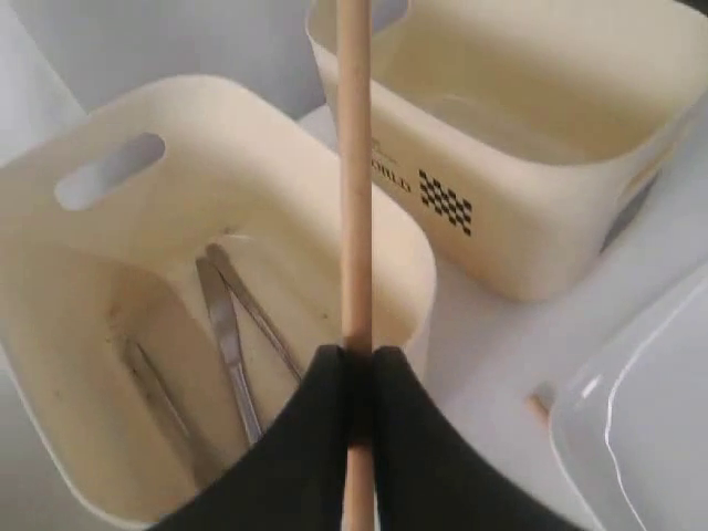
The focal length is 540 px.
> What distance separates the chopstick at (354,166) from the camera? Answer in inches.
3.8 inches
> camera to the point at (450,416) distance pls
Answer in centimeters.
35.5 centimeters
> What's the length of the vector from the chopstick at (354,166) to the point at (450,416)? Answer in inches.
11.6 inches
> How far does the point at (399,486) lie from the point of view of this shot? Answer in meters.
0.069 meters
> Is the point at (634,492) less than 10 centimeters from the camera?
no
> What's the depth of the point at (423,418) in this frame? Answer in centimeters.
8.6 centimeters
